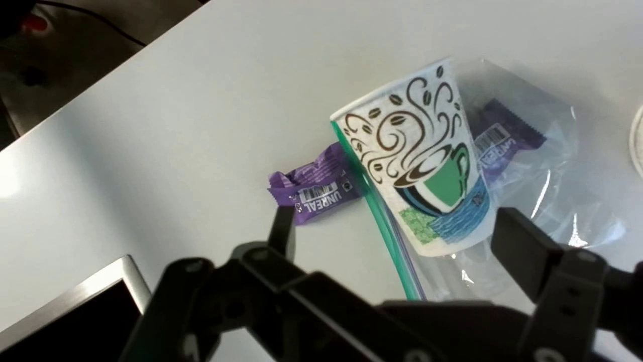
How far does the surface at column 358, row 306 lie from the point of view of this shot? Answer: 8.6 centimeters
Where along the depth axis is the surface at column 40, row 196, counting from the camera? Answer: 36.0 centimeters
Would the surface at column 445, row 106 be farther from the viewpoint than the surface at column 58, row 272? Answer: No
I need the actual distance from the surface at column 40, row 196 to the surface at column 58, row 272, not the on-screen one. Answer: 7.6 centimeters
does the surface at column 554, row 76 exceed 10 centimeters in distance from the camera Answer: Yes
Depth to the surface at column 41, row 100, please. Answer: 135.4 centimeters
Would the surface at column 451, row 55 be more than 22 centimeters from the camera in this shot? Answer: Yes
